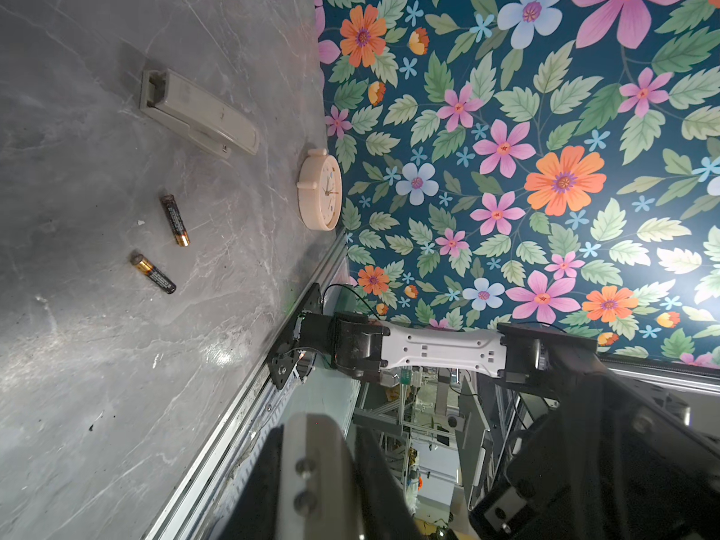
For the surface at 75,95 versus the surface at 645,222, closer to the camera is the surface at 75,95.
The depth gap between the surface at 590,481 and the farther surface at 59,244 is 0.064 meters.
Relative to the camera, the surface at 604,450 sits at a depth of 0.117 meters.
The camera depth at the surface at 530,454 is 0.158 meters.
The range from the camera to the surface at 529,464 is 0.159 meters.
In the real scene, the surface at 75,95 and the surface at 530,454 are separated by 0.325 meters, point to point.
